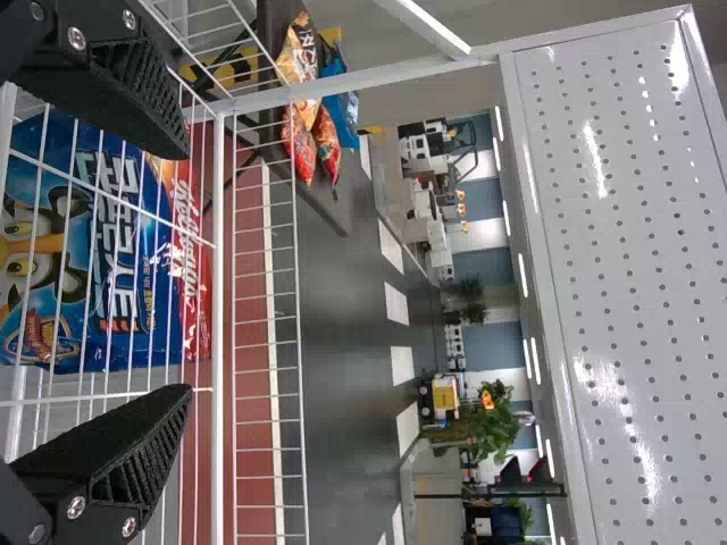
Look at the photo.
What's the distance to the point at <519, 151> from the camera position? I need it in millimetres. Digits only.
454
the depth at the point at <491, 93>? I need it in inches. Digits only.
91.8
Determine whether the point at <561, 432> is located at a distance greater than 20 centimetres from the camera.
yes
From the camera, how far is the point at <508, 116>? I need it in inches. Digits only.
18.7
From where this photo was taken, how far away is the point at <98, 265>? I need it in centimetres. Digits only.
42.6
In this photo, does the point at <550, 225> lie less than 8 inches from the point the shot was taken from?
no
